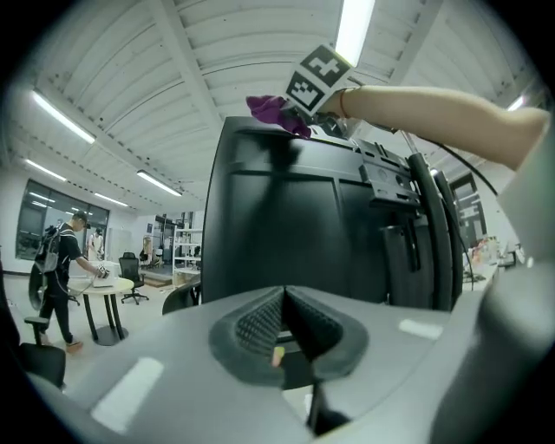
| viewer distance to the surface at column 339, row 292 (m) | 0.228 |
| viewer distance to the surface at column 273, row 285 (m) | 0.216 |
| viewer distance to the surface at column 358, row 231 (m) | 0.274 |
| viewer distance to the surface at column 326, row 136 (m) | 0.357 |
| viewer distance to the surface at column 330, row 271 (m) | 0.238 |
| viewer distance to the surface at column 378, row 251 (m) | 0.270 |
